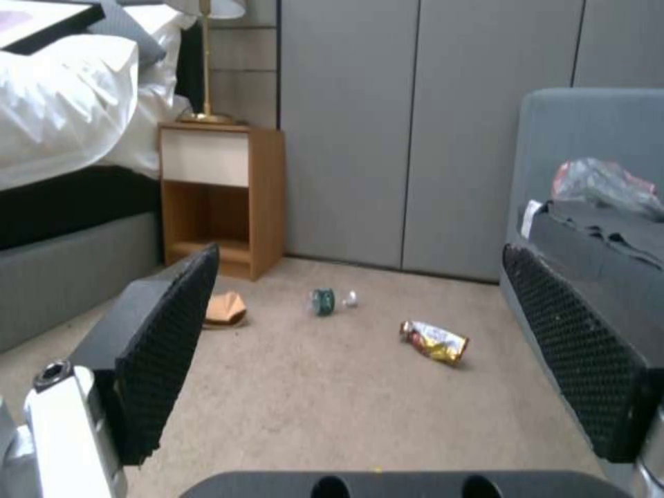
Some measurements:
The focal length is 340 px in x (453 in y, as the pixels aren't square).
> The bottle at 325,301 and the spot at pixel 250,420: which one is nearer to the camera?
The spot at pixel 250,420
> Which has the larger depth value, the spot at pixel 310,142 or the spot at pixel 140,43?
The spot at pixel 310,142
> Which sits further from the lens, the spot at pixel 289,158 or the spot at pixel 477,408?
The spot at pixel 289,158
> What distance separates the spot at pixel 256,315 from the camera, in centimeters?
107.6 cm
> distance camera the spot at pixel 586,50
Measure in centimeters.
119.0 cm
